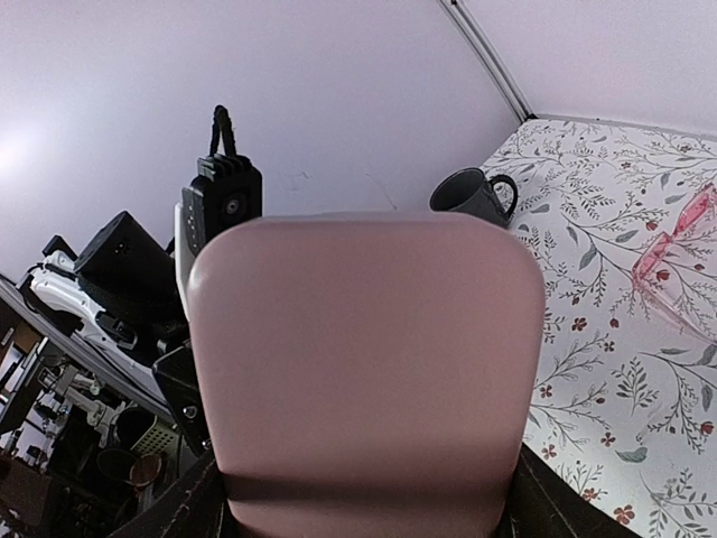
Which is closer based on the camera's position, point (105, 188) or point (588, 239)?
point (588, 239)

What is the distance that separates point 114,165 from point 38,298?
0.293 meters

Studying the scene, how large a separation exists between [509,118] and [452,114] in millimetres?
145

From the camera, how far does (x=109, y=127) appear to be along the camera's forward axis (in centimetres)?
53.0

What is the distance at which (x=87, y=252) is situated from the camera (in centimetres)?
21.8

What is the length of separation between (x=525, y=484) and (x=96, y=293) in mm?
256

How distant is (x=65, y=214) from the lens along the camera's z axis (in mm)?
554

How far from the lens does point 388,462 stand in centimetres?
7.2

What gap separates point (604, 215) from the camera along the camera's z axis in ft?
1.336

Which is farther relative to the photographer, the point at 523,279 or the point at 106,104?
the point at 106,104

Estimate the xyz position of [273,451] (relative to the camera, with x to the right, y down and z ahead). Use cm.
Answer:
(-1.8, 3.8, 7.2)

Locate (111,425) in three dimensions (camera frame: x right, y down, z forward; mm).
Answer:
(-671, 427, 818)

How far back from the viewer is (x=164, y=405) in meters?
0.742

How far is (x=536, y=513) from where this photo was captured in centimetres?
6.6

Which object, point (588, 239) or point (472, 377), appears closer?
point (472, 377)

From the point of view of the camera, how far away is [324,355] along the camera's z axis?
68 mm

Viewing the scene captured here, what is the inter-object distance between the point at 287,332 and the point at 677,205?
468mm
